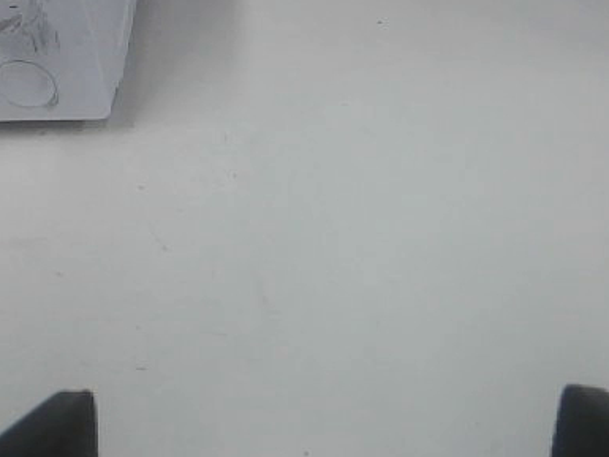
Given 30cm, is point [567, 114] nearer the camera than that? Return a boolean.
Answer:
False
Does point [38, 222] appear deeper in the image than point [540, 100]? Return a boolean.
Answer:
False
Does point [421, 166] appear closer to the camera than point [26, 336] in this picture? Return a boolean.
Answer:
False
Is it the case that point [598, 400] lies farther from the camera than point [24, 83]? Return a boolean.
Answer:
False
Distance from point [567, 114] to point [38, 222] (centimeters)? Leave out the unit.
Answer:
35.7
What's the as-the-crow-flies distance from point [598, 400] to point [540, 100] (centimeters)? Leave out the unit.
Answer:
48.0
